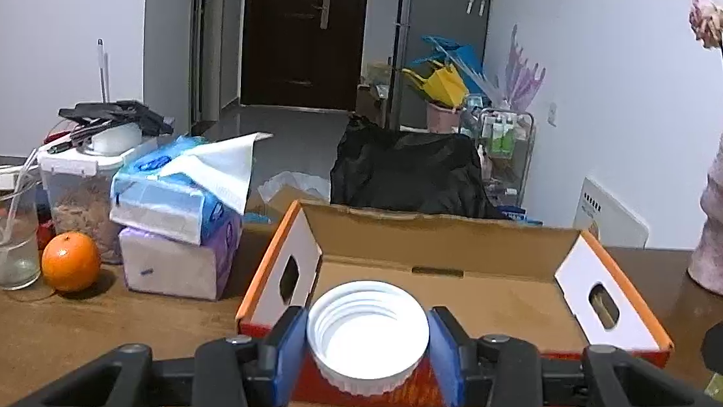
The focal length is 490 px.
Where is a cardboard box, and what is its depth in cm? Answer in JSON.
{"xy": [550, 288], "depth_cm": 52.0}
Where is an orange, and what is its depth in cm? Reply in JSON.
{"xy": [69, 256], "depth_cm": 40.3}
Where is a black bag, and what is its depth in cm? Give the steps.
Location: (384, 168)
Endpoints: (337, 159), (480, 172)
Size in the image = √((480 − 337)² + (172 − 159)²) = 144 px
Physical size ≈ 46.7 cm
Distance from the camera = focal length × physical size / size in the image = 490 × 46.7 / 144 = 158.9 cm
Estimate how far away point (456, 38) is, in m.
2.88
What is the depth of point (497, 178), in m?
2.08
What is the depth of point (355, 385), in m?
0.13
